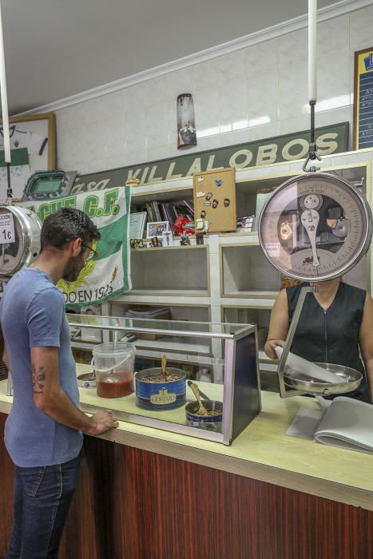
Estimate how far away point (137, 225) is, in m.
3.551
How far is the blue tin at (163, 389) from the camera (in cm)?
149.5
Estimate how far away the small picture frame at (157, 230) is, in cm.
343.9
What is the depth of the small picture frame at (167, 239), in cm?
331.4
